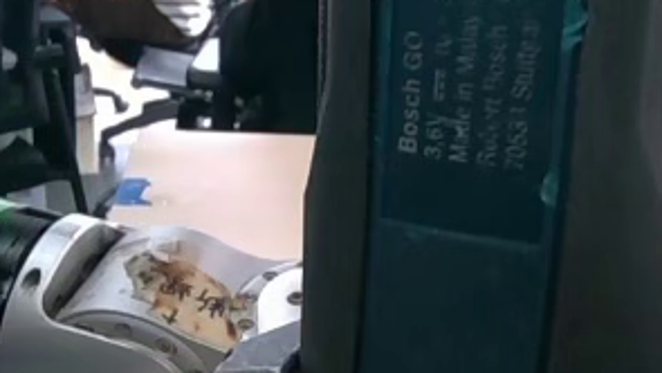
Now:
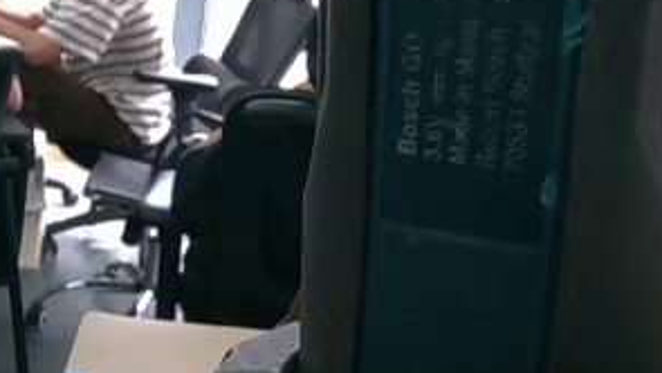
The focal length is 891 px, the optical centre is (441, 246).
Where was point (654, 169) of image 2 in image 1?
on the gripper
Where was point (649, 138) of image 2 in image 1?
on the gripper
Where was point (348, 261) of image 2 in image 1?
on the gripper
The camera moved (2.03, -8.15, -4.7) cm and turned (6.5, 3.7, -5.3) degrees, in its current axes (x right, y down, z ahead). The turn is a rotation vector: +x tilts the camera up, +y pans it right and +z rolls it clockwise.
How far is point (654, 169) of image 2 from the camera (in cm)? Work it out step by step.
Match in image 1: it moves with the camera, so can't triangulate
Depth by eye ≈ 6.2 cm
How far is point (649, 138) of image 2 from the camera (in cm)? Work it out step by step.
Match in image 1: it moves with the camera, so can't triangulate
Depth by eye ≈ 6.1 cm
